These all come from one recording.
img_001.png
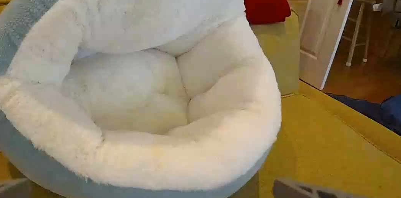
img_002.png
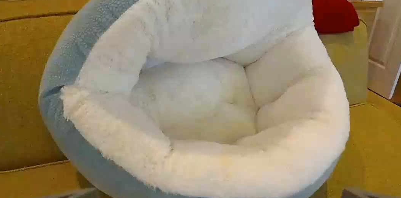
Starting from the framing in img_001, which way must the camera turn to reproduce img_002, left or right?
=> left
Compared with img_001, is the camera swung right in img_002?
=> no
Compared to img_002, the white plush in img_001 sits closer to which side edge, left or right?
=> left
